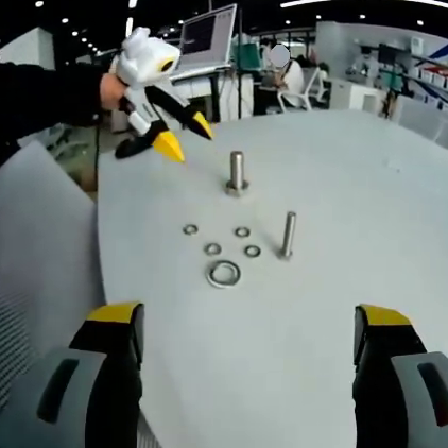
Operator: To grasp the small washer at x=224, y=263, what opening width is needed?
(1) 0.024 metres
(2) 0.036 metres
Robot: 2
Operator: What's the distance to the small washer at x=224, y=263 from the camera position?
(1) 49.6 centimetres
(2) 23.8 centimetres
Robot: 2
